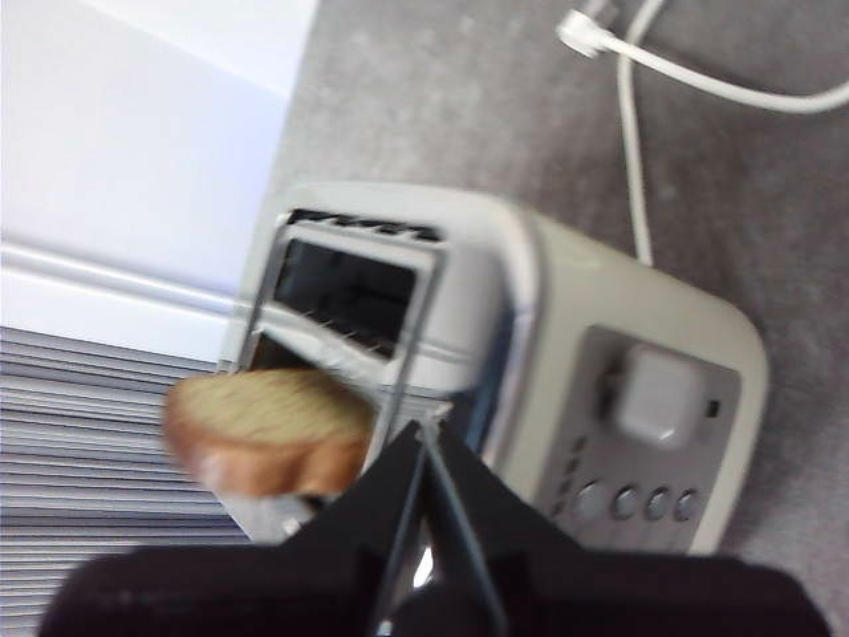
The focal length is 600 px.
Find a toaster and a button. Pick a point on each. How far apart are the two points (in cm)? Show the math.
Toaster: pixel (602, 384), depth ≈ 19.9 cm
Button: pixel (687, 503), depth ≈ 24.6 cm
Offset in the image plane ≈ 7.2 cm
Depth offset = 24.6 − 19.9 = 4.7 cm
Straight-line distance = √(offset in the image plane² + depth offset²) = √(7.2² + 4.7²) = 8.6 cm
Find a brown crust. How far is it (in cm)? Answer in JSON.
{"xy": [320, 467], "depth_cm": 22.9}
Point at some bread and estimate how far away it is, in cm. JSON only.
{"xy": [269, 431], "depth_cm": 23.5}
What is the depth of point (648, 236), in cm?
36.1
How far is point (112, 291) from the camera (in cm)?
126.8
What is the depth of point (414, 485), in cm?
10.0
